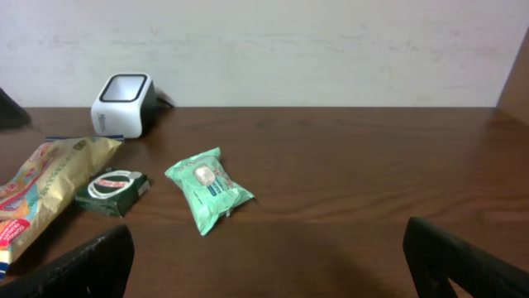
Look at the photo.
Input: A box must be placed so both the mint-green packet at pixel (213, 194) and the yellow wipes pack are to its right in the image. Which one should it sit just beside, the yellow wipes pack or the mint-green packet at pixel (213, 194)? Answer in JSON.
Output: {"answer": "the yellow wipes pack"}
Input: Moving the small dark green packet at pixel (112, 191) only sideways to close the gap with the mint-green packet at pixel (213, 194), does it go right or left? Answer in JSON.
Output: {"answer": "right"}
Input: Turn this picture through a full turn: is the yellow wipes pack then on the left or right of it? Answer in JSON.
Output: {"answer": "left"}
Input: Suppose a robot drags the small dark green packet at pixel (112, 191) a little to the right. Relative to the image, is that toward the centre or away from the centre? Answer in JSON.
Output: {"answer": "toward the centre"}
